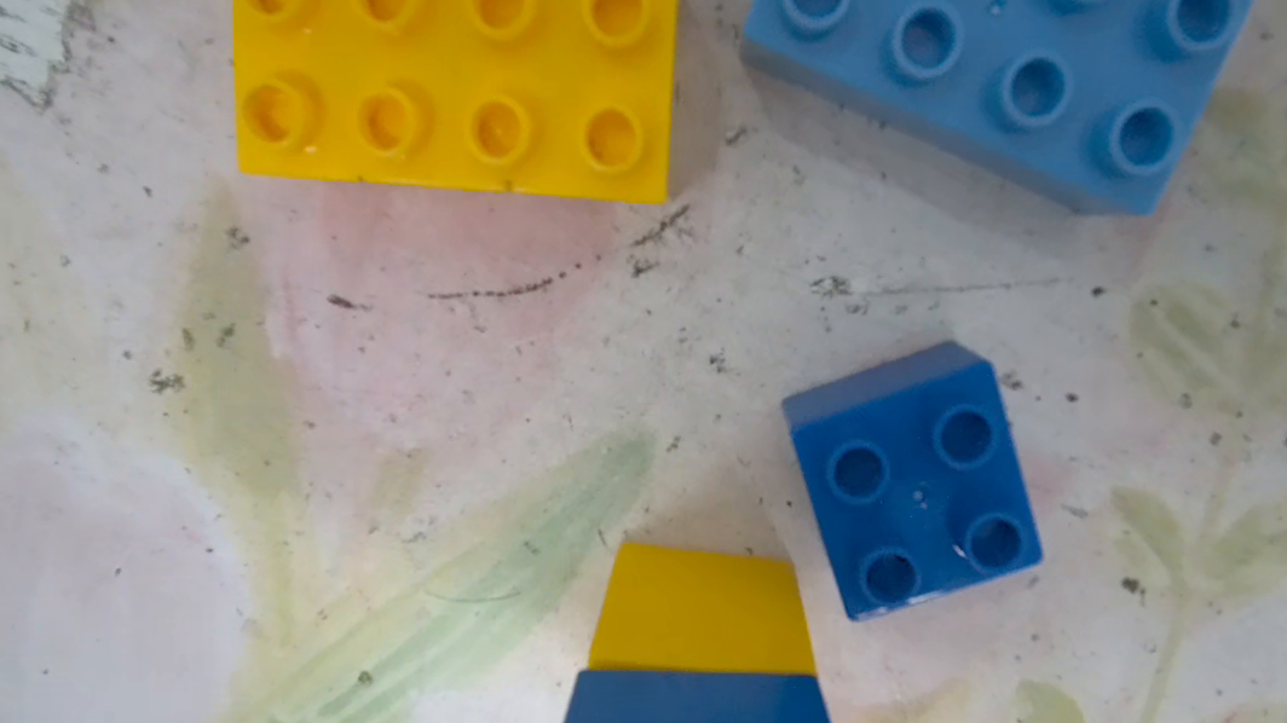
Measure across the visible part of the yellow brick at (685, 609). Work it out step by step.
Actual span ~ 3.1 cm
Edges: (603, 607), (805, 612)
Span in pixels = sqrt((805 - 603)**2 + (612 - 607)**2) = 202 px
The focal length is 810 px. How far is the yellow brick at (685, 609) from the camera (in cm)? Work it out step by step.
Depth = focal length * actual span / span in pixels = 810 * 3.1 / 202 = 12.4 cm
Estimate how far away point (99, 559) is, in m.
0.153
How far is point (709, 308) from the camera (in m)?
0.140
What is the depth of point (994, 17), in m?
0.113
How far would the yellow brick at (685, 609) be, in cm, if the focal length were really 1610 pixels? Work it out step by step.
Depth = focal length * actual span / span in pixels = 1610 * 3.1 / 202 = 24.7 cm
